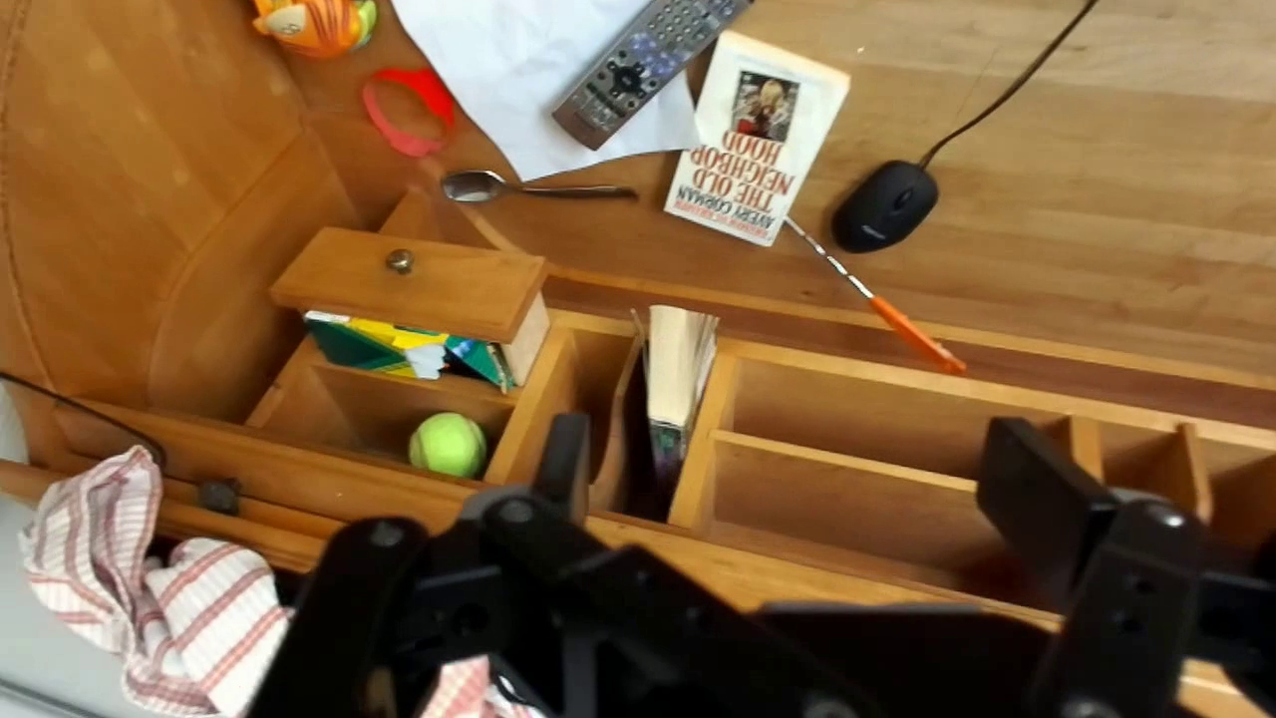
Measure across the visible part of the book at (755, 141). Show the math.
Actual size ~ 10.2 cm
Edges: (695, 120), (812, 162)
Size in the image = sqrt((812 - 695)**2 + (162 - 120)**2) = 124 px
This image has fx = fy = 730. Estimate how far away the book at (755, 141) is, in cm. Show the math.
Distance = focal length * actual size / size in the image = 730 * 10.2 / 124 = 60.0 cm
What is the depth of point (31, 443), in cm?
53.9
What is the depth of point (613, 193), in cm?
71.4
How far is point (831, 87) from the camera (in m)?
0.554
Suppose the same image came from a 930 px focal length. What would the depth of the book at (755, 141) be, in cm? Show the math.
Distance = focal length * actual size / size in the image = 930 * 10.2 / 124 = 76.5 cm
